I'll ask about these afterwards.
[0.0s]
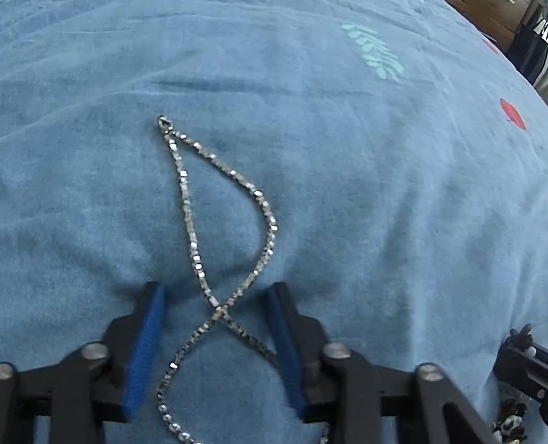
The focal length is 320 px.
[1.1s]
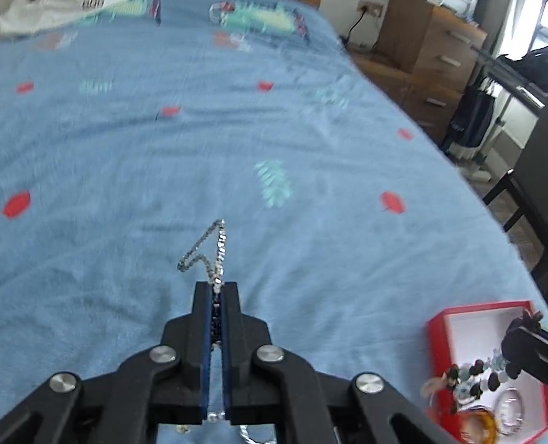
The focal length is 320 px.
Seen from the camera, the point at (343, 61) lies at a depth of 105.7 centimeters.
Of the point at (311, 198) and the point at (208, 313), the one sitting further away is the point at (311, 198).
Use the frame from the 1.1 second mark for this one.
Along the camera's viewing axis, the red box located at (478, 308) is 34.4 centimeters out.
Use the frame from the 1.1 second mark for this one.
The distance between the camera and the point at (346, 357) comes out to 30.0 centimeters.
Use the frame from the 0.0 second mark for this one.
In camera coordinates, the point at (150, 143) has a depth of 13.5 centimeters.
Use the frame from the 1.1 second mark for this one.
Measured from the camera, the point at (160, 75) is 61.7 centimeters away.
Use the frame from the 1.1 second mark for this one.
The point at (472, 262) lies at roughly 44.8 centimeters from the camera.
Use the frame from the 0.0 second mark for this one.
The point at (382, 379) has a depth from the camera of 7.7 centimeters.
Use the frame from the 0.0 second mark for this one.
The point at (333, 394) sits 7.0 centimeters from the camera.
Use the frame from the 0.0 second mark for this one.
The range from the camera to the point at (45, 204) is 10.8 centimeters.
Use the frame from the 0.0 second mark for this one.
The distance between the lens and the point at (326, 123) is 17.0 centimeters.
